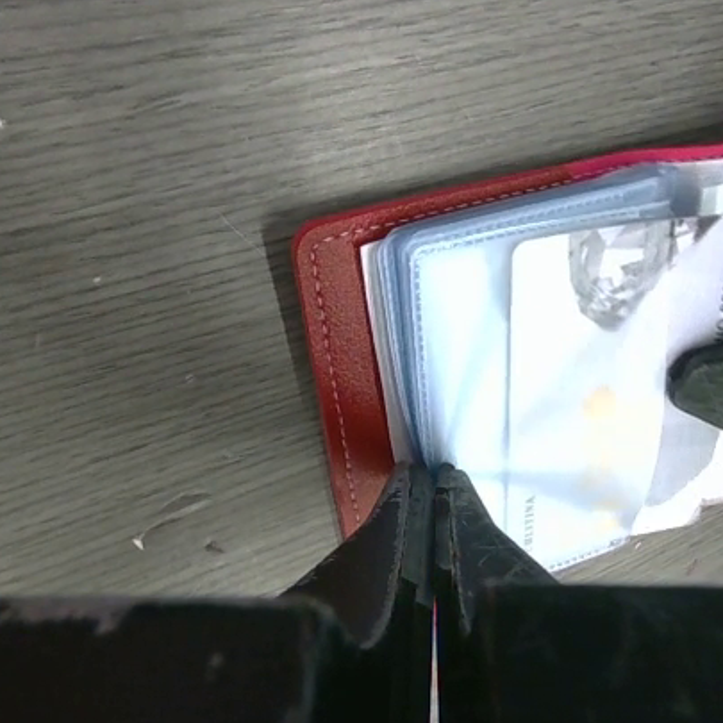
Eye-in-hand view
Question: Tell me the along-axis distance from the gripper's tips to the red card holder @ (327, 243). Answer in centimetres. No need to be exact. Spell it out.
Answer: two centimetres

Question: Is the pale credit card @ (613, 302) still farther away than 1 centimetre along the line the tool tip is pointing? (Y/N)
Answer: Y

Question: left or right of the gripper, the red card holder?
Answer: left

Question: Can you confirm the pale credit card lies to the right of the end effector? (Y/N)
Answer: Y

